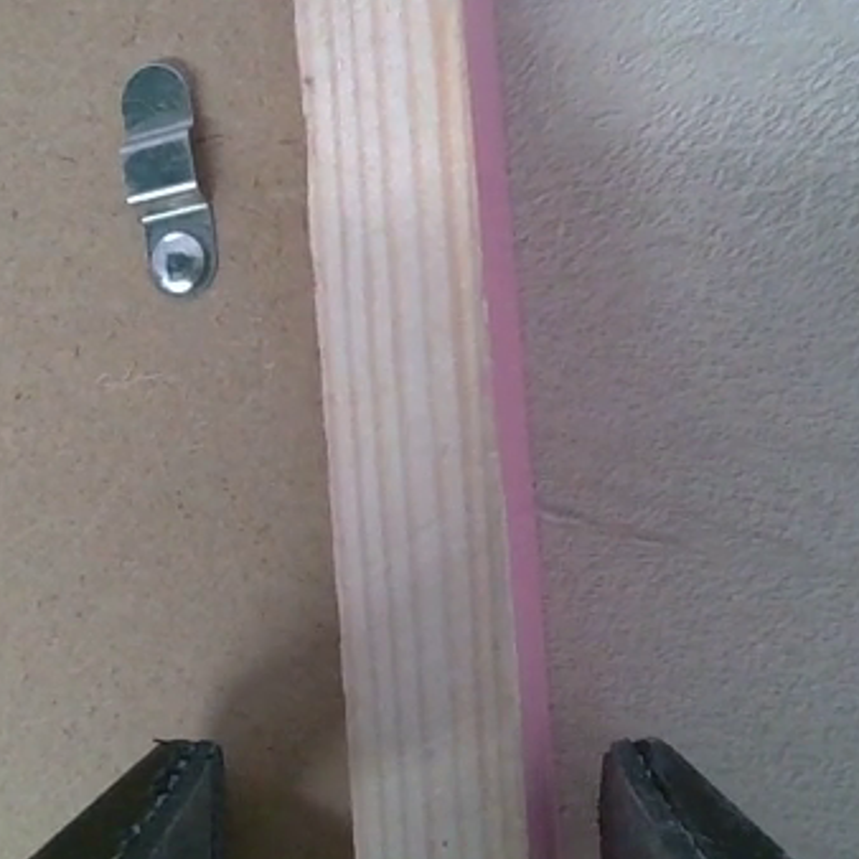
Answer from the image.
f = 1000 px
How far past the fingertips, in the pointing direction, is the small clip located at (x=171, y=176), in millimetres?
40

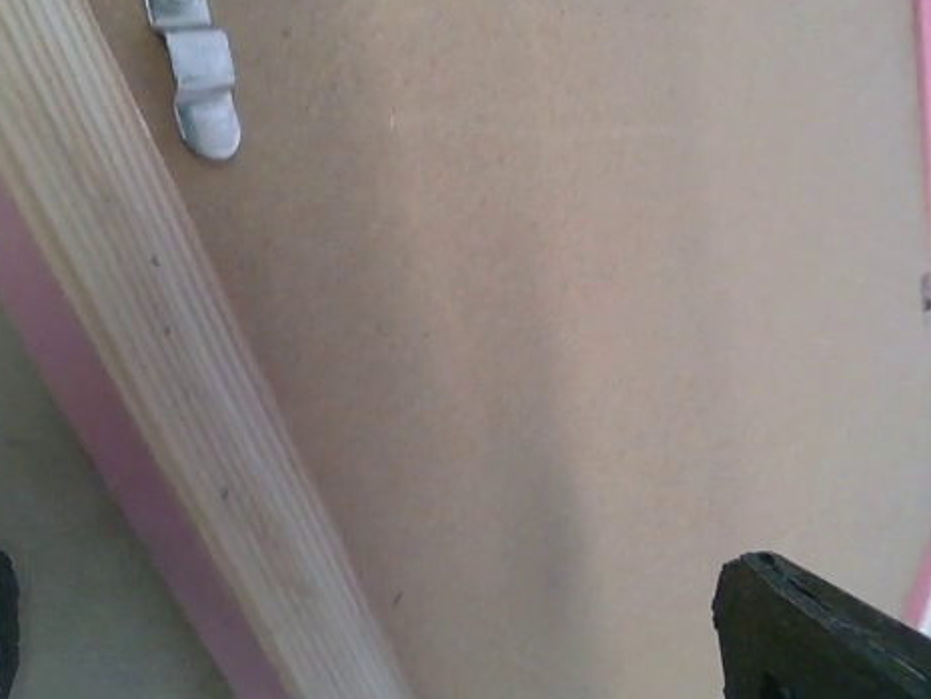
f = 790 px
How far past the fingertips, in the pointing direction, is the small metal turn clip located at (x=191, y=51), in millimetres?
44

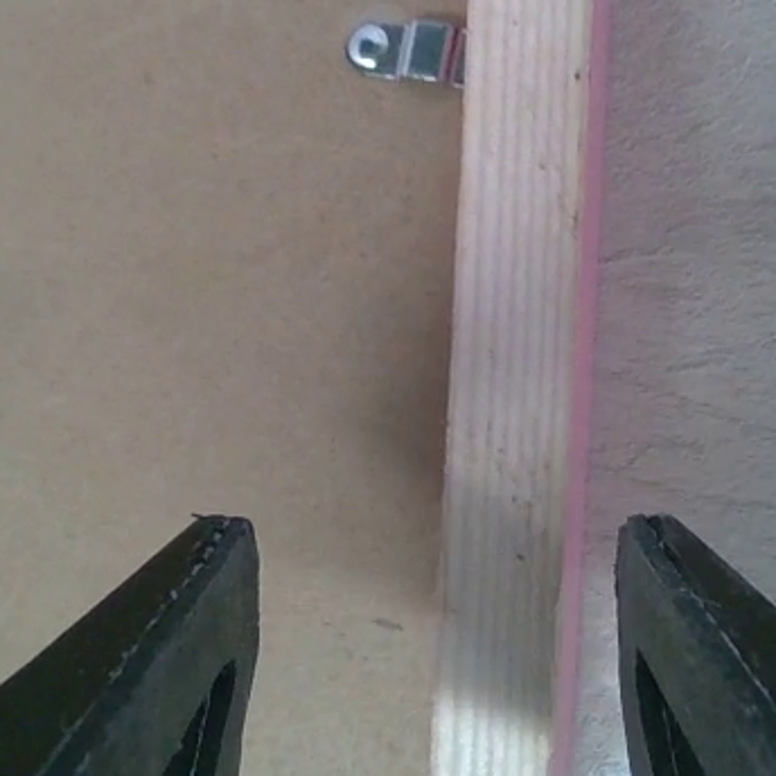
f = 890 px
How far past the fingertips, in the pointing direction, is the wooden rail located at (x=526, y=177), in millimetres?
31

